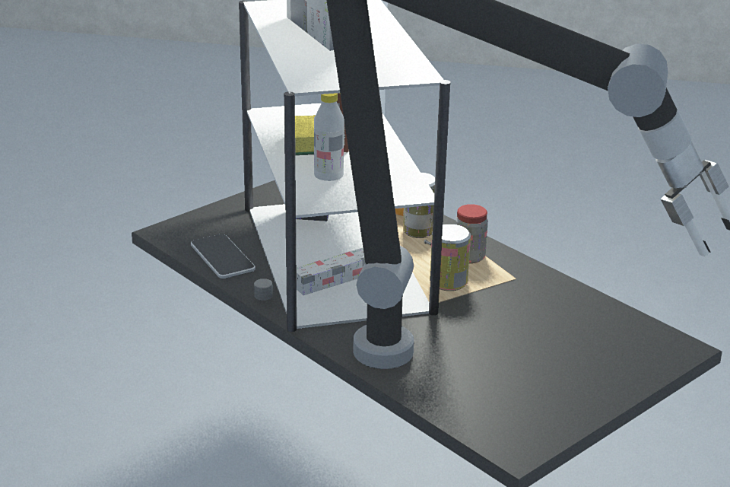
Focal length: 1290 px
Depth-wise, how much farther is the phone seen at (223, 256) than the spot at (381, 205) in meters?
0.4

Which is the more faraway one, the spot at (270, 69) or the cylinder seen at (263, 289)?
spot at (270, 69)

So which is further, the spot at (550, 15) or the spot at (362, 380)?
spot at (550, 15)

